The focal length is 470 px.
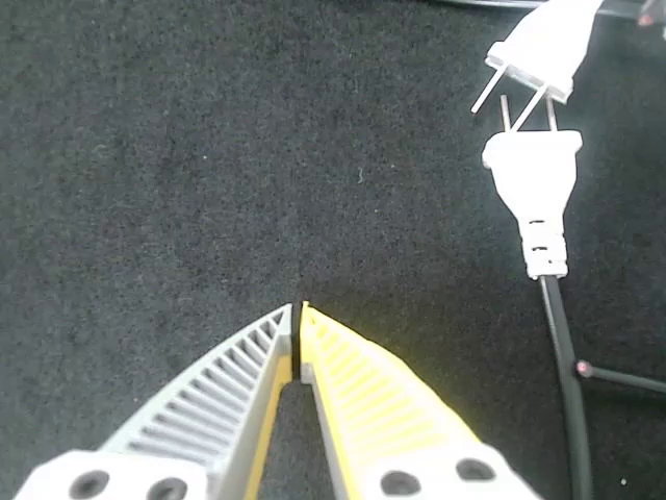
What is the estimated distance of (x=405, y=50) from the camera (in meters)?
0.14

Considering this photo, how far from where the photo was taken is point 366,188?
13.9 centimetres

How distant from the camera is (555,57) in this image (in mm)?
125

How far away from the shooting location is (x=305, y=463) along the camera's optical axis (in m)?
0.13

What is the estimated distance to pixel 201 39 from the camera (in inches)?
5.74

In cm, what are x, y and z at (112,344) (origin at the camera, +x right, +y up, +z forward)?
(-6.1, -2.9, 13.8)

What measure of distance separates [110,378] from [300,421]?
0.06m

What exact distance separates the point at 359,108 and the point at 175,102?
0.183ft

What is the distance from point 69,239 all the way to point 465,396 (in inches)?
4.87

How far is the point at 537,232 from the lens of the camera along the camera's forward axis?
121mm

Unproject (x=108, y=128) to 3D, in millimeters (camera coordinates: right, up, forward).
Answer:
(-65, 35, 145)

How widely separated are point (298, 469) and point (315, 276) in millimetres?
54

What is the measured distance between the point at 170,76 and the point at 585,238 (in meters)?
0.13

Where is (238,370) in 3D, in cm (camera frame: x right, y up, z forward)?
(-1.8, -2.7, 10.0)

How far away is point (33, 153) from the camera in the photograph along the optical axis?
14.5 cm

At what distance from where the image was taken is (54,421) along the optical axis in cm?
13.7

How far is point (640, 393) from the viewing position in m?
0.13
